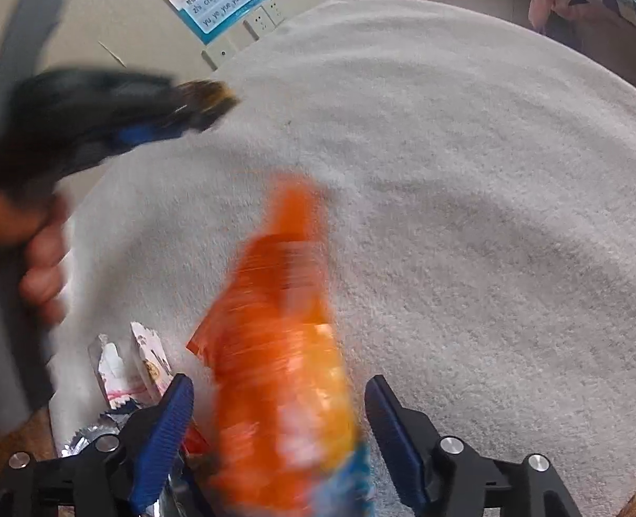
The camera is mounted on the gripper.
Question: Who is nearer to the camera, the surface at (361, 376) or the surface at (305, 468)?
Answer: The surface at (305, 468) is closer.

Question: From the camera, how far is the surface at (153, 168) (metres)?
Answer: Estimated at 0.302 m.

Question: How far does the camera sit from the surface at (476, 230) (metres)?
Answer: Maybe 0.150 m.

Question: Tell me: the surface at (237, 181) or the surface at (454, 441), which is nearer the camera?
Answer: That's the surface at (454, 441).

